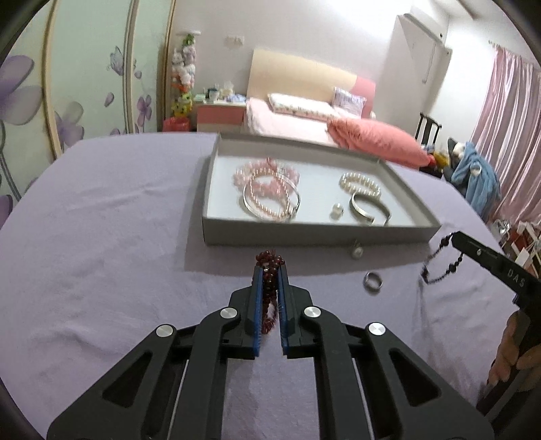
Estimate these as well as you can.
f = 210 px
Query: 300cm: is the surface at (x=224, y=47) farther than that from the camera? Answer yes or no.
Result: No.
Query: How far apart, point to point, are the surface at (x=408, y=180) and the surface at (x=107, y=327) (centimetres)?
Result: Roughly 60.5cm.
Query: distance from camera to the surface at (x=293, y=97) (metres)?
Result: Roughly 1.864m.
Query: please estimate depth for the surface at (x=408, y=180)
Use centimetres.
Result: Roughly 43.5cm.
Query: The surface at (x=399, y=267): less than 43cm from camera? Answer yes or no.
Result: Yes.
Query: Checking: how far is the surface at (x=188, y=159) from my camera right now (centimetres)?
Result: Roughly 30.0cm.
